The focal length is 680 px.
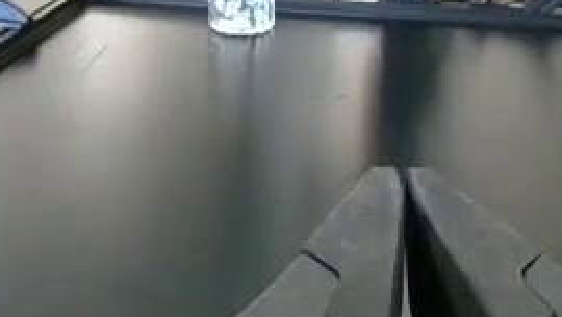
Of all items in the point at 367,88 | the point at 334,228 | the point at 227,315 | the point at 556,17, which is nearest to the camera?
the point at 334,228

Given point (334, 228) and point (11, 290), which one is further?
point (11, 290)

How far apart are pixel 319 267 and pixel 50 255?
33.8cm

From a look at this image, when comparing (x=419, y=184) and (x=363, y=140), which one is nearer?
(x=419, y=184)

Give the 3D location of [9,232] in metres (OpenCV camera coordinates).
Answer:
(-0.152, 0.041, 0.403)

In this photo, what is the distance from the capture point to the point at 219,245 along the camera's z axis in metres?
0.388

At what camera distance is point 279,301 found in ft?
0.217

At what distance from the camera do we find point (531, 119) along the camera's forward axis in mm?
516

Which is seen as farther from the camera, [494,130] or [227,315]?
[494,130]

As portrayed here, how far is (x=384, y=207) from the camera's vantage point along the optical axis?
8.7cm

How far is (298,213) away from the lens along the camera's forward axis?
41.3 centimetres

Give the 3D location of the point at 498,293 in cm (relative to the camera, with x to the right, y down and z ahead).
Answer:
(2.1, 1.3, 6.6)

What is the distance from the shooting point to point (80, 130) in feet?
1.670

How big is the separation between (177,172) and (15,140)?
0.128 m

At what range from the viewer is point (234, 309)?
343 mm

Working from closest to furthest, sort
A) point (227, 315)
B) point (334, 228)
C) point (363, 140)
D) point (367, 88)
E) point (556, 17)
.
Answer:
point (334, 228)
point (227, 315)
point (363, 140)
point (367, 88)
point (556, 17)

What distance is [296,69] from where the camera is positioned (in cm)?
60.7

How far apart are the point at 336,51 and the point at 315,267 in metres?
0.591

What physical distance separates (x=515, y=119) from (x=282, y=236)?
9.16 inches

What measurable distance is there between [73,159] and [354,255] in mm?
424

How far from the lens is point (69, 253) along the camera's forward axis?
1.261 feet

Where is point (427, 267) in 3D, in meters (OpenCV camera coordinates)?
(0.019, 0.014, 0.087)

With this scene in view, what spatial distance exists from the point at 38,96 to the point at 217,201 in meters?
0.219
